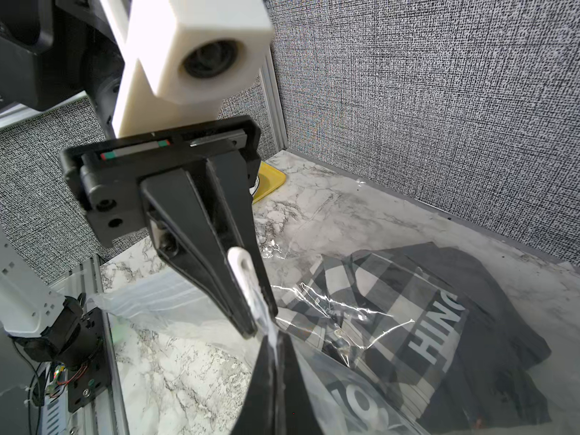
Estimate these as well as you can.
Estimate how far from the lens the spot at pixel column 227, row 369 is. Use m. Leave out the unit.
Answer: 0.432
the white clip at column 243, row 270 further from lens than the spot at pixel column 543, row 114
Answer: No.
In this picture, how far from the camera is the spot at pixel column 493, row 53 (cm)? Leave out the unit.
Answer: 41.4
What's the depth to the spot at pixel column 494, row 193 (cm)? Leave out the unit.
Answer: 52.2
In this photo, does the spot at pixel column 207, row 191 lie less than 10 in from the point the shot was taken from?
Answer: Yes.
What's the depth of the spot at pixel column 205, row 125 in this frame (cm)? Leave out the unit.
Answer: 13.3
